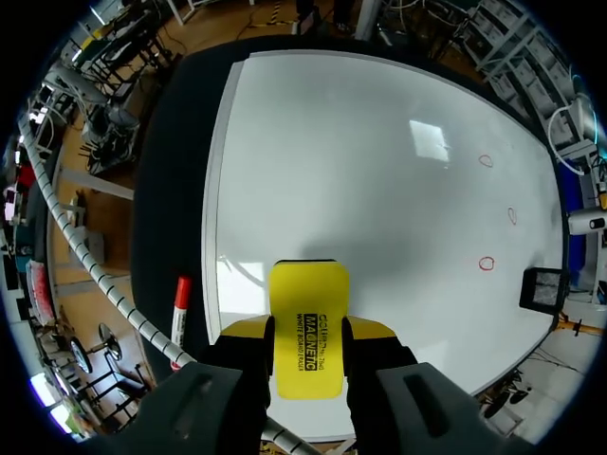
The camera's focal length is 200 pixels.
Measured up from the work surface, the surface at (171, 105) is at 0.0 centimetres.
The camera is 18.9 centimetres above the work surface.
